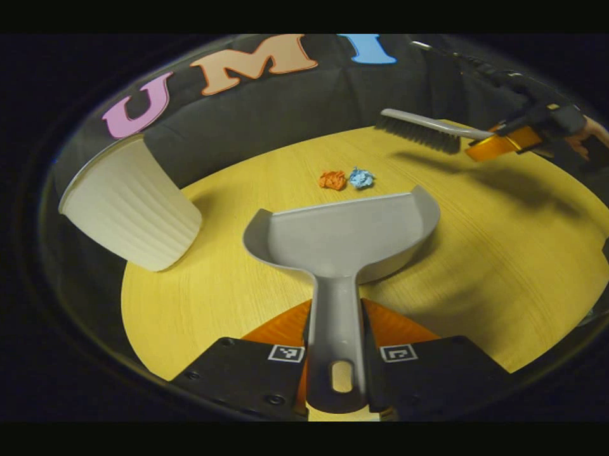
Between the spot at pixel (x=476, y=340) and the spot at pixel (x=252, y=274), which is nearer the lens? Between the spot at pixel (x=252, y=274) and the spot at pixel (x=476, y=340), the one closer to the camera is the spot at pixel (x=476, y=340).
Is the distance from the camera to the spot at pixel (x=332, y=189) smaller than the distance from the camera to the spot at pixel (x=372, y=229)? no
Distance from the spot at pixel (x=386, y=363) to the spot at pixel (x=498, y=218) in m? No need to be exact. Measured point to point, the spot at pixel (x=498, y=218) and the spot at pixel (x=386, y=363) are 0.26 meters apart.
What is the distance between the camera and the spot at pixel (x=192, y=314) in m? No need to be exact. The camera depth at the spot at pixel (x=192, y=314) is 0.21 meters.
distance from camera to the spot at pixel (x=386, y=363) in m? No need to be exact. The spot at pixel (x=386, y=363) is at a depth of 0.05 meters.
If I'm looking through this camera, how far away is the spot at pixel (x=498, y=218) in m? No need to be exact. From the look of it, the spot at pixel (x=498, y=218) is 0.17 meters from the camera.
